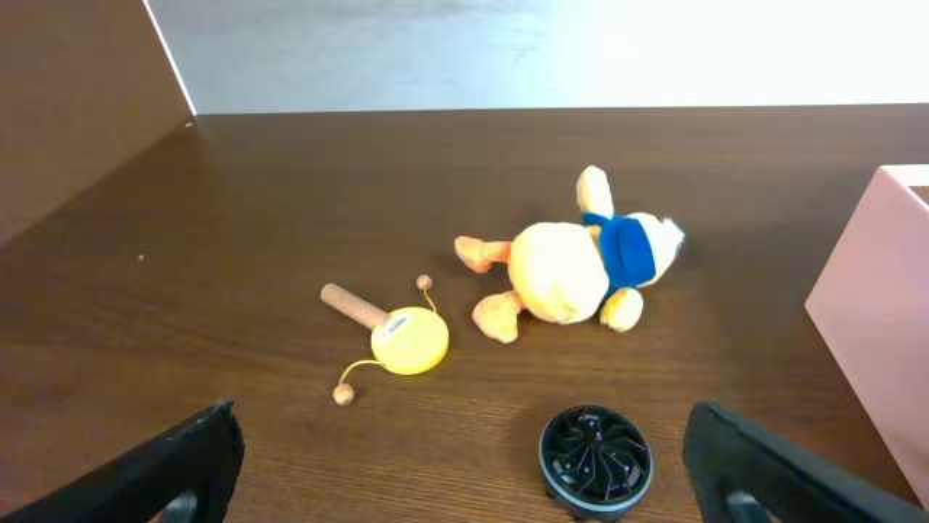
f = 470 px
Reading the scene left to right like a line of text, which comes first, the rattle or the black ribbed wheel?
the rattle
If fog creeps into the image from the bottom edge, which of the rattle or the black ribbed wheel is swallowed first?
the black ribbed wheel
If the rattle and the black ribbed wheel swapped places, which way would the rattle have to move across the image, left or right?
right
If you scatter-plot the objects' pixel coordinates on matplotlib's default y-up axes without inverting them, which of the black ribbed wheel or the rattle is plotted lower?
the rattle
